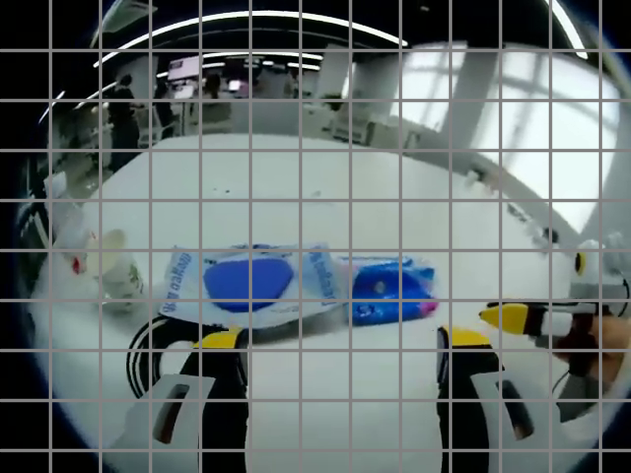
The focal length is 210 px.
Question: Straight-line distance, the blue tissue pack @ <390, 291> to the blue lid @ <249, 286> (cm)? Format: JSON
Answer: {"value_cm": 17.8}

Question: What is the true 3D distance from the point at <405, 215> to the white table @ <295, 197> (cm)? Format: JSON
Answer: {"value_cm": 25.6}

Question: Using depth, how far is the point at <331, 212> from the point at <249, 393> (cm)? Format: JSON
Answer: {"value_cm": 34.1}

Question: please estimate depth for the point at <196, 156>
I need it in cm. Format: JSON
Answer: {"value_cm": 52.1}

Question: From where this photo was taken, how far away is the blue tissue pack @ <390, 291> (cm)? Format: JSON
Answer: {"value_cm": 26.9}

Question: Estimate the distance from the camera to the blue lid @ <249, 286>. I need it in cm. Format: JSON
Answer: {"value_cm": 21.7}

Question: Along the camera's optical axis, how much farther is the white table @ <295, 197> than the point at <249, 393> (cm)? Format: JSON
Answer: {"value_cm": 28.5}

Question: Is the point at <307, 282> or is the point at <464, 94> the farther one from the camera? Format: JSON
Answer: {"value": "point at <464, 94>"}

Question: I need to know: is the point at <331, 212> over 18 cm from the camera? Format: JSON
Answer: {"value": true}

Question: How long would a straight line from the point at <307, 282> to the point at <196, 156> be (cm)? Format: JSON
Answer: {"value_cm": 60.1}

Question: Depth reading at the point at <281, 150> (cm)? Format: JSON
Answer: {"value_cm": 67.0}

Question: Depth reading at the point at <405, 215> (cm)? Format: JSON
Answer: {"value_cm": 47.8}

